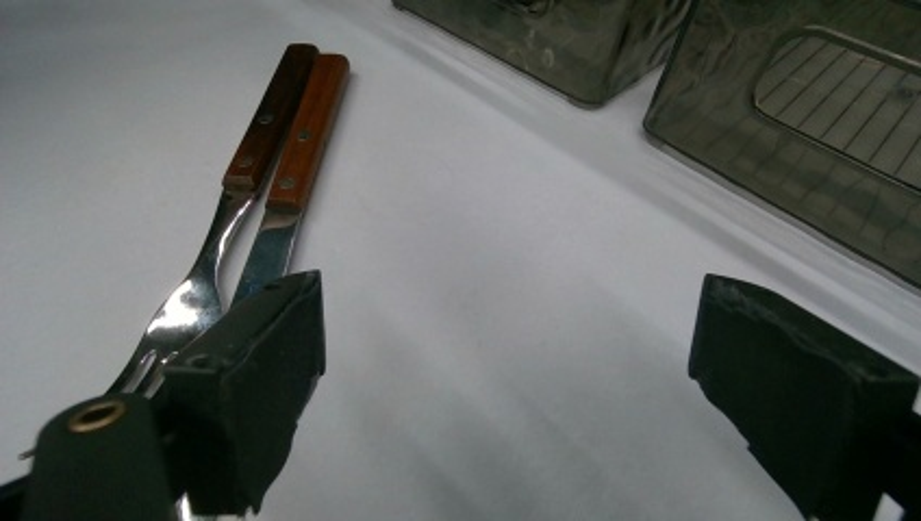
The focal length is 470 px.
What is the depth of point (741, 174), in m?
0.184
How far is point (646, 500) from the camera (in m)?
0.119
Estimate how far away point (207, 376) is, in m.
0.060
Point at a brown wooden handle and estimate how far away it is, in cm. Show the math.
Pixel: (316, 120)
Opposite edges: (291, 127), (326, 139)
Apparent size = sqrt((326 - 291)^2 + (139 - 127)^2) = 37 px
Actual size: about 1.5 cm
Distance from the camera = focal length * actual size / apparent size = 470 * 1.5 / 37 = 19.1 cm
